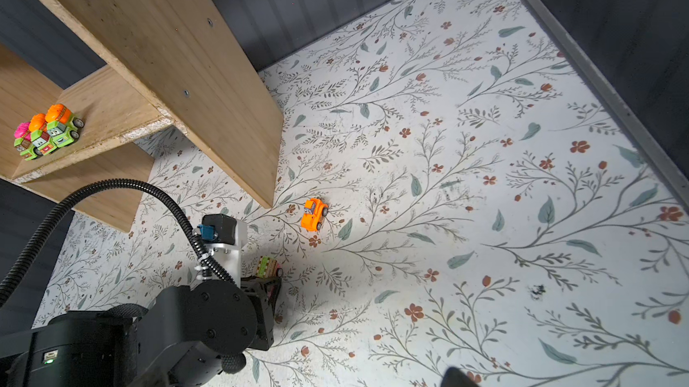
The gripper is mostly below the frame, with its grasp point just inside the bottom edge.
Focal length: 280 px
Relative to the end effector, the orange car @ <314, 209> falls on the right.
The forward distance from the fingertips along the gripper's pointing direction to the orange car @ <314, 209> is twelve inches.
